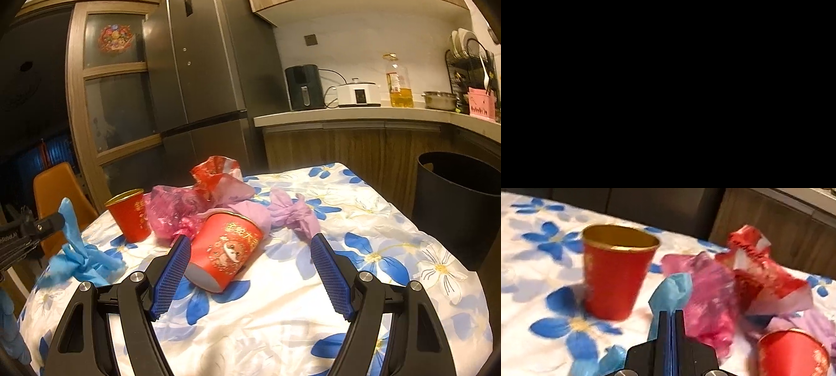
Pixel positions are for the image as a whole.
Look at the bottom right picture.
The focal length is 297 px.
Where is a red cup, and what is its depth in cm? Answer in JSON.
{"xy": [617, 273], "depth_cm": 26.0}
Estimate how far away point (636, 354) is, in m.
0.10
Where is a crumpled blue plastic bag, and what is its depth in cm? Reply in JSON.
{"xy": [671, 291], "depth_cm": 13.0}
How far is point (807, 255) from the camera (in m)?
0.93
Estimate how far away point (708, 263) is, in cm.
27.9
